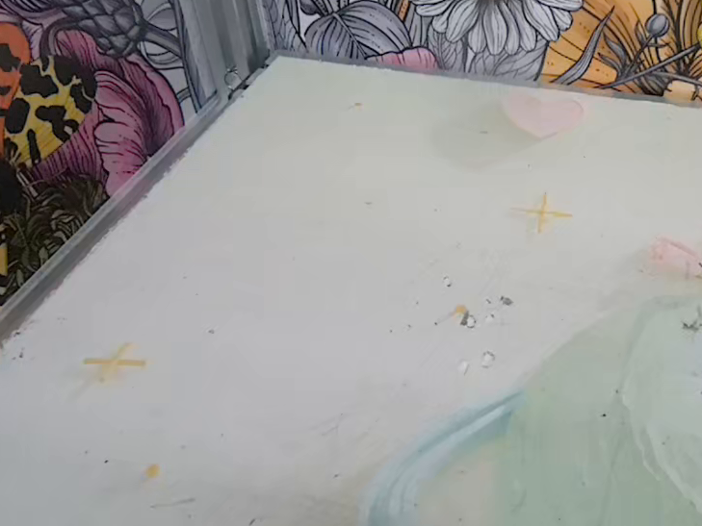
Prompt: what depth is the point at (653,23) at
In cm, please. Reply in plain English.
Response: Approximately 39 centimeters.

Prompt: I'm checking: the point at (201,306) further than 13 centimeters from the camera? Reply YES or NO.
Response: YES

Prompt: Estimate the distance that separates the point at (294,89) and the point at (18,220). In cm, please. Reply in plain English.
Response: Looks like 16 centimeters.

Prompt: Verify: the point at (18,220) has smaller depth from the camera than the point at (408,377). Reply YES or NO.
Response: NO

Prompt: What's the depth of the point at (294,89) in this frame (cm)? Reply in plain English.
Response: Approximately 43 centimeters.

Prompt: Measured from the camera, is the point at (330,119) farther than the point at (163,313)? Reply YES or NO.
Response: YES

Prompt: For the log: distance between the point at (163,313) and the point at (408,377) (cm)? Reply in plain English.
Response: Close to 11 centimeters.

